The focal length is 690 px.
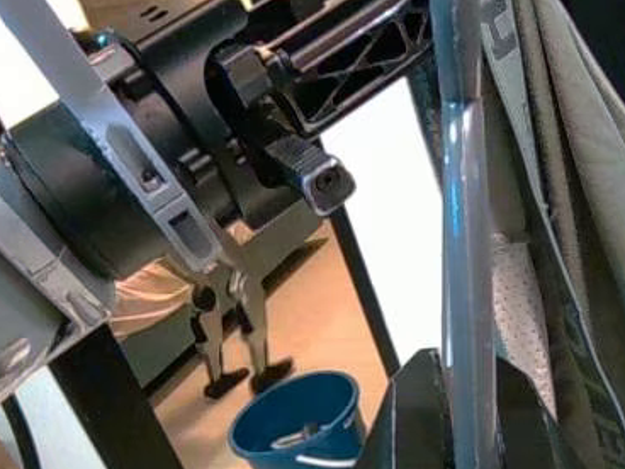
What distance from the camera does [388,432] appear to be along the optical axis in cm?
7.9

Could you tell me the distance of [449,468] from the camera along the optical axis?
0.237 ft

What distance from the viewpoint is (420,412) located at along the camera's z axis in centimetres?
8.0

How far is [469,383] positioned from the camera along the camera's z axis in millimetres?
70
